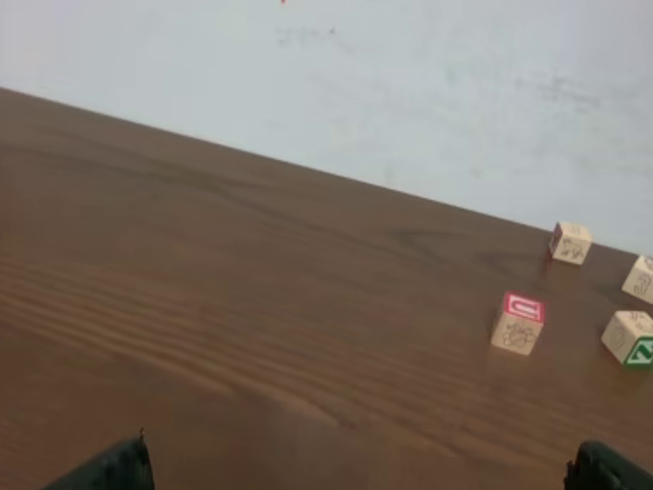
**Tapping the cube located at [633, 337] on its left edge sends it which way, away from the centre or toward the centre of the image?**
away from the centre

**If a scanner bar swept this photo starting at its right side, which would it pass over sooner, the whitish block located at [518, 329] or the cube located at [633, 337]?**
the cube

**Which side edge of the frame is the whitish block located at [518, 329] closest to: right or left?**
right

